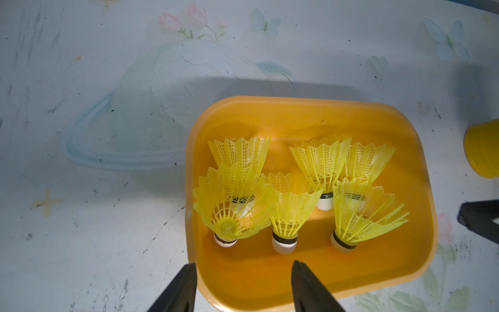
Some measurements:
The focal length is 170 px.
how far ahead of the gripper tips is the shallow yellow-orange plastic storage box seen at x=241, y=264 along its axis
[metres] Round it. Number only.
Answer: 0.06
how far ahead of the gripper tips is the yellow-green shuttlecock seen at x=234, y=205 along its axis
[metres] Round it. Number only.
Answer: 0.07
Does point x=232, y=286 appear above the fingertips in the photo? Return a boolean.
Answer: False
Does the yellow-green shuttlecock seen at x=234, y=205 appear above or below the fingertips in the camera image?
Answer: Above
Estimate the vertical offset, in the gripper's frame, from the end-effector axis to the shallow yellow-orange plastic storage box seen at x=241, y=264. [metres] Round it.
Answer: down by 0.09
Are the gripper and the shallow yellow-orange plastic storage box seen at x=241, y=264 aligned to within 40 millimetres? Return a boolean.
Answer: False
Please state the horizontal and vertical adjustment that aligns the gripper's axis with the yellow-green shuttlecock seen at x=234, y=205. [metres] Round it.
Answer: left by 0.01 / down by 0.02
